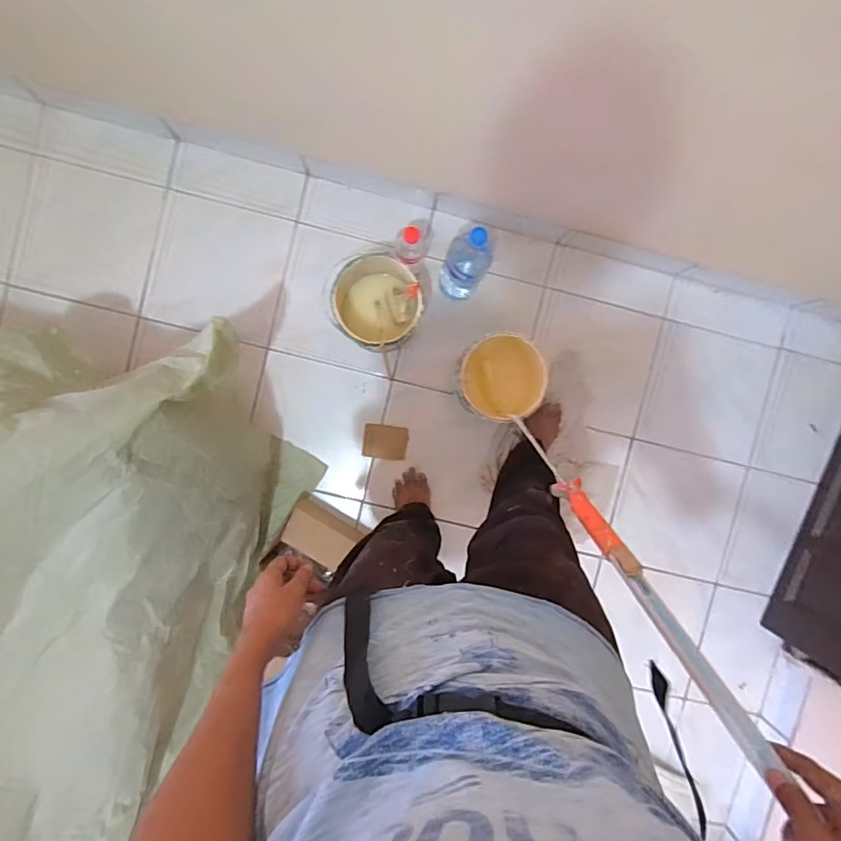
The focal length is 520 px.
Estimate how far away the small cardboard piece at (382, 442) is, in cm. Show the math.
Endpoints: (362, 442), (408, 442)
True size ≈ 11.2 cm
Apparent size = 408 - 362 = 46 px
Depth = focal length · true size / apparent size = 520 · 11.2 / 46 = 126.6 cm
